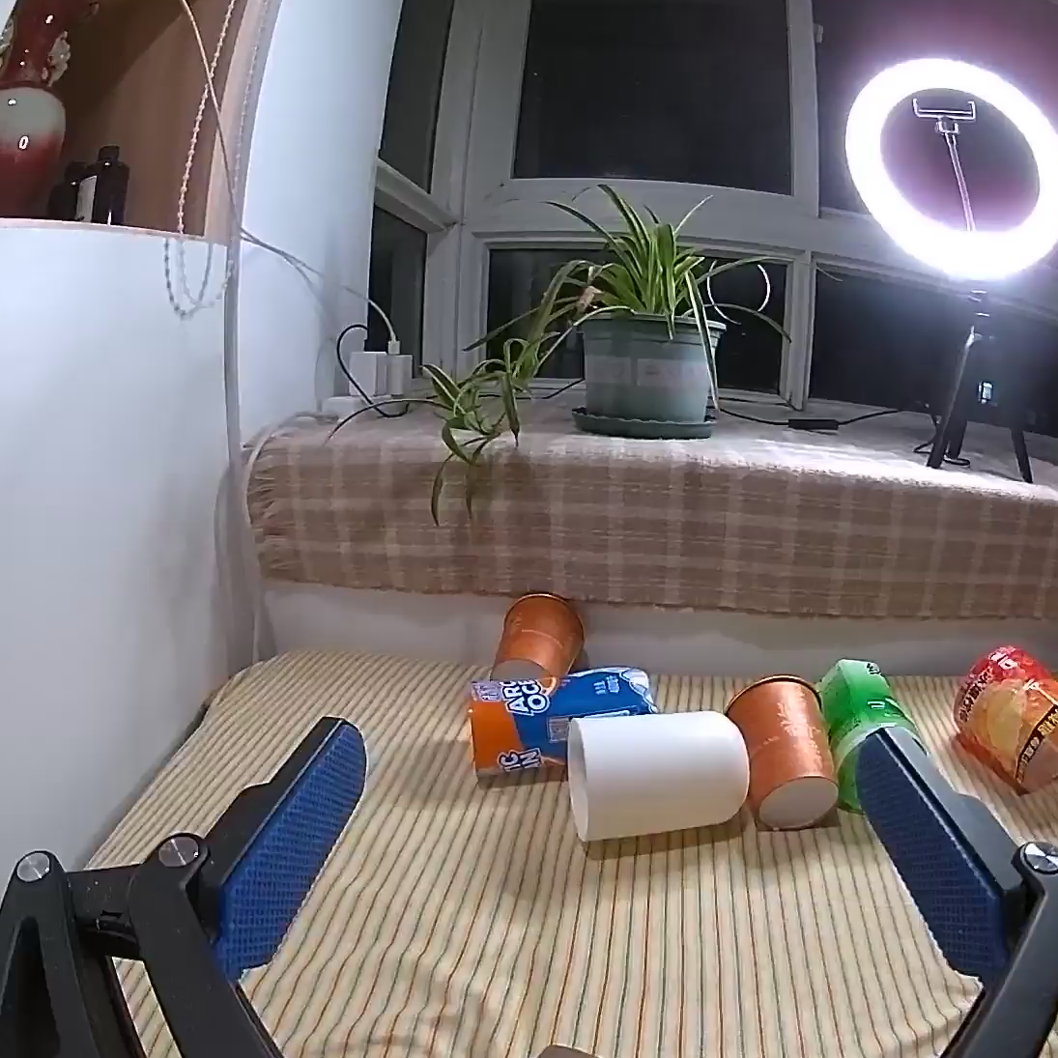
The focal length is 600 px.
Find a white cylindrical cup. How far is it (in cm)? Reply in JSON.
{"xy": [643, 774], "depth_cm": 29.9}
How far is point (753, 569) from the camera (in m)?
0.48
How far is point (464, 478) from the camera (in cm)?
47.2
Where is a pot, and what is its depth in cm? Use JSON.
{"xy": [643, 368], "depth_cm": 53.1}
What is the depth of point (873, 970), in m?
0.22
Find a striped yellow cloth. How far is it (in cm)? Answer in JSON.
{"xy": [766, 979], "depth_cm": 22.7}
